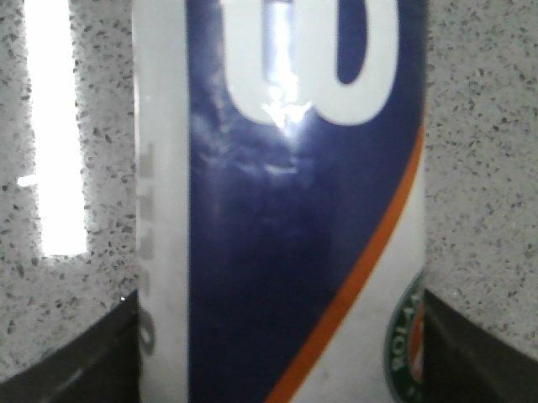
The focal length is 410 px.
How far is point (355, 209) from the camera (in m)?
0.077
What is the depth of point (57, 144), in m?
0.136
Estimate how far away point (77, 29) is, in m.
0.138
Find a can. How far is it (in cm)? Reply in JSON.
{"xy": [278, 211], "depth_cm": 7.4}
